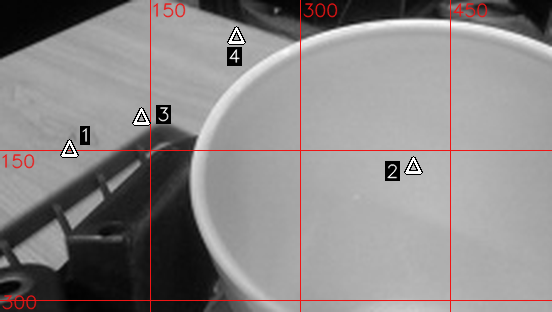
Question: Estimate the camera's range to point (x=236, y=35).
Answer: Roughly 51.6 cm

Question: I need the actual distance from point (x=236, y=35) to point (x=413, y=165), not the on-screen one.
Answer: Roughly 41.6 cm

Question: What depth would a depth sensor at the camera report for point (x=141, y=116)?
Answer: Roughly 42.1 cm

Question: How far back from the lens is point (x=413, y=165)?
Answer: Roughly 12.2 cm

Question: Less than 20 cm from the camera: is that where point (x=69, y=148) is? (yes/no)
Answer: No

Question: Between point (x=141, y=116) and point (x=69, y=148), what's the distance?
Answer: Roughly 5.4 cm

